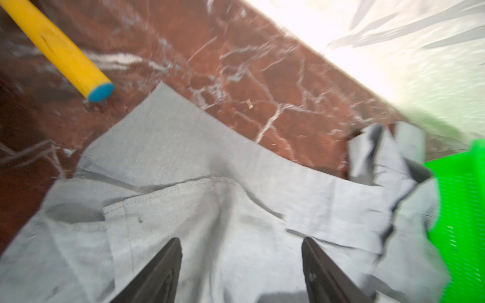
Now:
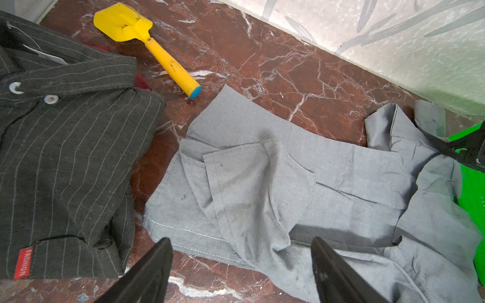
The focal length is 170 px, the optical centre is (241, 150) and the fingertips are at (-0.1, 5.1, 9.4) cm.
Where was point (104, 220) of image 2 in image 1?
out of view
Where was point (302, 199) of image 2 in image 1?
[264, 265]
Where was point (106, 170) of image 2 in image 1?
out of view
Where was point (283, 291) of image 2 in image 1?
out of view
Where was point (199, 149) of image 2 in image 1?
[99, 196]
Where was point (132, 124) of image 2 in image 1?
out of view
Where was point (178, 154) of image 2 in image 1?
[41, 218]
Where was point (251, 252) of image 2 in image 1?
out of view
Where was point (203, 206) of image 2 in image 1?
[98, 298]
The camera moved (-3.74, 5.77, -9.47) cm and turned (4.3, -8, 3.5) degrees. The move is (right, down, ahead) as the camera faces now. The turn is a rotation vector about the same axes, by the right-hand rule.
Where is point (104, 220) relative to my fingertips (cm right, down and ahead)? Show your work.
Match in image 1: out of view, so can't triangulate
Estimated depth ≈ 15.9 cm
Right of the camera ≈ -12.9 cm
Down from the camera ≈ 6.1 cm
Offset = (right, down, depth) - fingertips = (-12.9, 6.1, 15.9) - (-0.1, 5.1, 9.4) = (-12.8, 1.0, 6.5) cm
Between the fingers? no
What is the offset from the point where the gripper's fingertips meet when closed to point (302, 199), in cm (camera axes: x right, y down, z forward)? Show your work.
Match in image 1: (264, 265)
Lens distortion: small
With the camera's turn undone = (264, 265) rotated by (-4.3, 8, -3.5) degrees = (299, 286)
Shift in y = 286 - 199 = 87 px
Pixels from centre = 286 - 150 = 136 px
Depth = (focal length × move down - pixels from centre × move ahead) / shift = (170 × 5.77 - 136 × (-9.47)) / 87 = (980.9 - (-1287.92)) / 87 = 2268.82 / 87 = 26.1 cm
Right of the camera ≈ 9.3 cm
Down from the camera ≈ 7.0 cm
Offset = (right, down, depth) - fingertips = (9.3, 7.0, 26.1) - (-0.1, 5.1, 9.4) = (9.4, 1.9, 16.7) cm
Between the fingers? no
